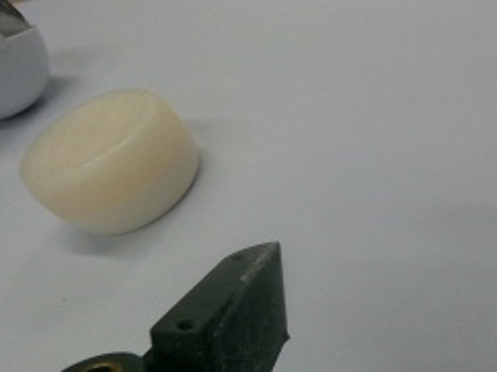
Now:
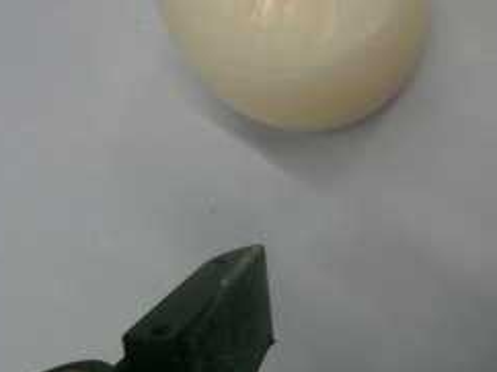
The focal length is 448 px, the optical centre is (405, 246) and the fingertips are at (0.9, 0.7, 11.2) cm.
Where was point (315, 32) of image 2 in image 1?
[116, 118]
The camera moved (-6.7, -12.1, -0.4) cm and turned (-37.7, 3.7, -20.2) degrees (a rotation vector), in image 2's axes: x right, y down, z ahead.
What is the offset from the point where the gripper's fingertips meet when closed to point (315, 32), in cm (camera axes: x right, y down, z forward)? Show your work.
In image 1: (116, 118)
Lens distortion: small
Without the rotation = (116, 118) rotated by (37.7, -3.7, 20.2) degrees = (8, -636)
Parallax in y = -636 - 32 = -668 px
Pixels from centre = -636 - 246 = -882 px
Depth = (focal length * move down - pixels from centre * move ahead) / parallax = (448 * (-12.1) - (-882) * (-0.4)) / (-668) = (-5420.8 - 352.8) / (-668) = -5773.6 / (-668) = 8.6 cm
Right of the camera = (x - centre x) * depth / focal length = (315 - 405) * 8.6 / 448 = -1.7 cm
Down from the camera = (y - centre y) * depth / focal length = (32 - 246) * 8.6 / 448 = -4.1 cm
Offset = (right, down, depth) - fingertips = (-1.7, -4.1, 8.6) - (0.9, 0.7, 11.2) = (-2.6, -4.8, -2.6) cm
Would closing now pinch that exact spot? no
